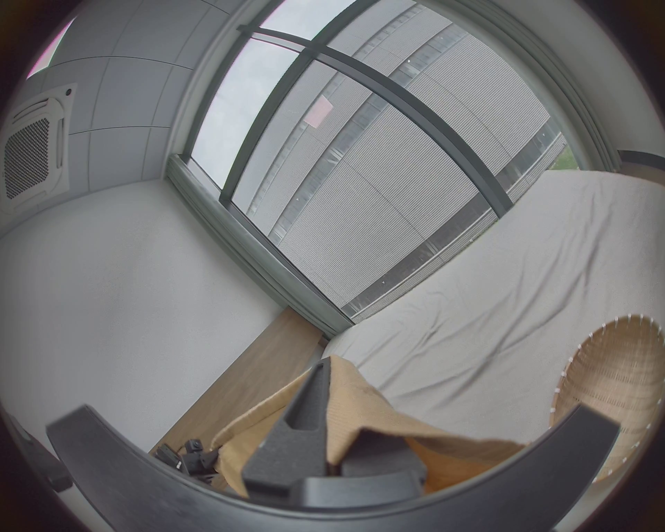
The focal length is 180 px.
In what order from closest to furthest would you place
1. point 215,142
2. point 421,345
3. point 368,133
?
1. point 421,345
2. point 368,133
3. point 215,142

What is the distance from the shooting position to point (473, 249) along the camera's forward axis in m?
0.806

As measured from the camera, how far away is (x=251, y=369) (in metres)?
0.976

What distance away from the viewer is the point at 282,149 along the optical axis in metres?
1.172

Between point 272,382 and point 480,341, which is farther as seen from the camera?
point 272,382

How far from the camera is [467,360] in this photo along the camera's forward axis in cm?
41.3

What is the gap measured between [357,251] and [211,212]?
1.272 meters

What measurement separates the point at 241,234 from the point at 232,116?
3.622 ft

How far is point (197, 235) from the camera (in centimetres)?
138.8

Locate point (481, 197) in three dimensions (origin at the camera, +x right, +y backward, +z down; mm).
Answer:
(912, -853, -417)

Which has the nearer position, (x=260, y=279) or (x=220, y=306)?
(x=220, y=306)

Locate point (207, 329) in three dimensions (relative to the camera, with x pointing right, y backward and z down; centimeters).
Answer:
(-82.8, -101.4, 42.1)

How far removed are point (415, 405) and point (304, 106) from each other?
1712 millimetres

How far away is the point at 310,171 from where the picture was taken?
3.849ft

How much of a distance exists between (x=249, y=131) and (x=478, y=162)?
62.66 inches

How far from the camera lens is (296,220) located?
135.8cm

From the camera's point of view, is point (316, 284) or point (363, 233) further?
point (316, 284)

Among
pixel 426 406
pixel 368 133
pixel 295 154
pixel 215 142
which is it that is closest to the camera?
pixel 426 406

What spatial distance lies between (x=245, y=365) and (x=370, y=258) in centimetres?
109.2

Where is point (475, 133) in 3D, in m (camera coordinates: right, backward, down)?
(0.778, -0.662, -0.714)

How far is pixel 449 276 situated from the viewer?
2.729ft

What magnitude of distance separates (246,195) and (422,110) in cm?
146.7

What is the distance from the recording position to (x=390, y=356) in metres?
0.736
